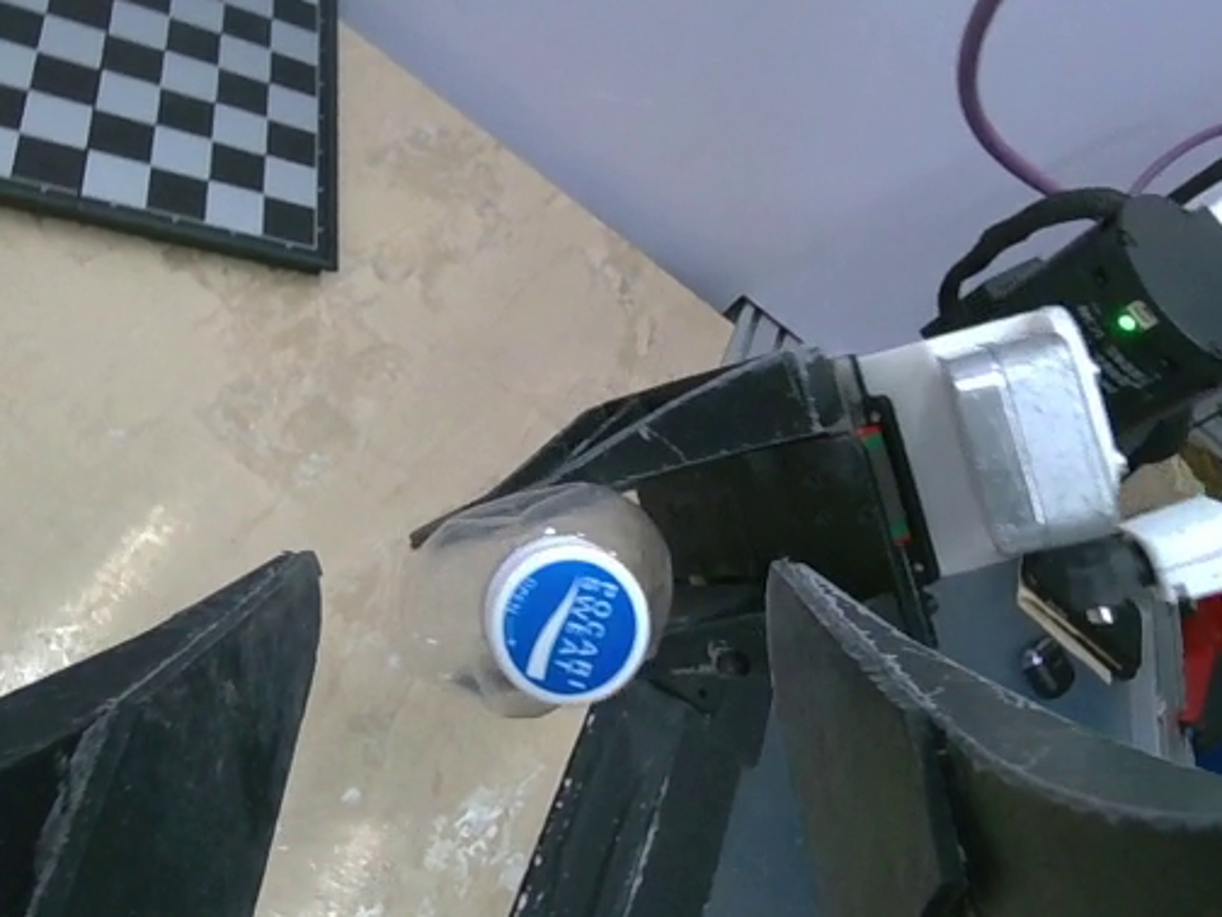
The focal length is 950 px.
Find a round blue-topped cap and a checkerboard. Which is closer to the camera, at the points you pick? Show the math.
Round blue-topped cap: at (568, 624), depth ~ 17.1 cm
Checkerboard: at (47, 42), depth ~ 59.9 cm
Depths: 17.1 < 59.9
Closer: round blue-topped cap
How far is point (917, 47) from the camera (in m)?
0.67
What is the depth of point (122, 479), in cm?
51.3
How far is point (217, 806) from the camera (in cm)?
10.4
